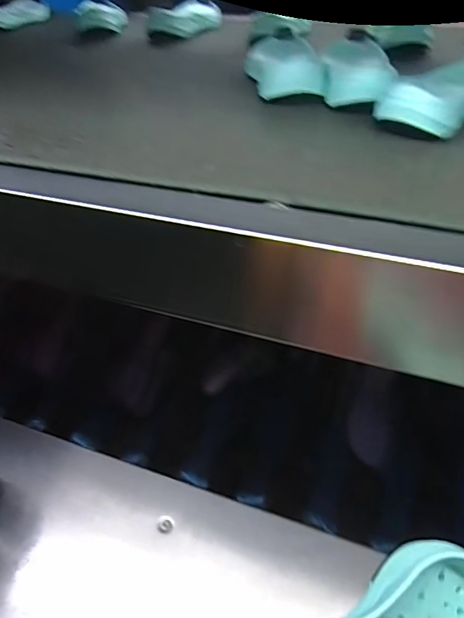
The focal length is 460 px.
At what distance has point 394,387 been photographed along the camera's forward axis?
27.46 inches

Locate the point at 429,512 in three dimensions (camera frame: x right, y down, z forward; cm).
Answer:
(28.6, 29.6, 66.1)

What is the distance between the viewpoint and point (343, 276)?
0.582 metres

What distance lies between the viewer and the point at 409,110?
432 mm

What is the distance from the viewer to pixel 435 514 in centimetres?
66.0

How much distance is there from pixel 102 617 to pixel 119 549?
7.3 cm

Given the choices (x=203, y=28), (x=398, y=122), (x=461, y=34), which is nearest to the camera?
(x=398, y=122)

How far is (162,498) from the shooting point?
61.3 cm

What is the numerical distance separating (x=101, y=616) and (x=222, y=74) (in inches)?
27.28

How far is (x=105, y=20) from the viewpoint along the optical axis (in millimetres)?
854

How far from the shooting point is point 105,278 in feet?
2.094

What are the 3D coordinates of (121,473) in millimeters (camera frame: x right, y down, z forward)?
(-158, 236, 643)

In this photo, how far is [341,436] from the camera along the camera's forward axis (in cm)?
71.4

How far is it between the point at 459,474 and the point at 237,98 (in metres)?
0.609

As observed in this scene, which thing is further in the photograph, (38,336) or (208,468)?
(38,336)

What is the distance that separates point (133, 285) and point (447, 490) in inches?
21.59

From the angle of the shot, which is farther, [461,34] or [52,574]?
[461,34]

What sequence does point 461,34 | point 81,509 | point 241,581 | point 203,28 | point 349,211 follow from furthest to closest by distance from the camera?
point 203,28
point 461,34
point 81,509
point 241,581
point 349,211

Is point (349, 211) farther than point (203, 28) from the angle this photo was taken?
No

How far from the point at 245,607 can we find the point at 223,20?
3.183ft

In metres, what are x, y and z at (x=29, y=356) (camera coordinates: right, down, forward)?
(-0.384, 0.091, 0.851)

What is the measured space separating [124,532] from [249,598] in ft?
0.574

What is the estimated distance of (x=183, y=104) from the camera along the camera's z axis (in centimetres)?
53.5
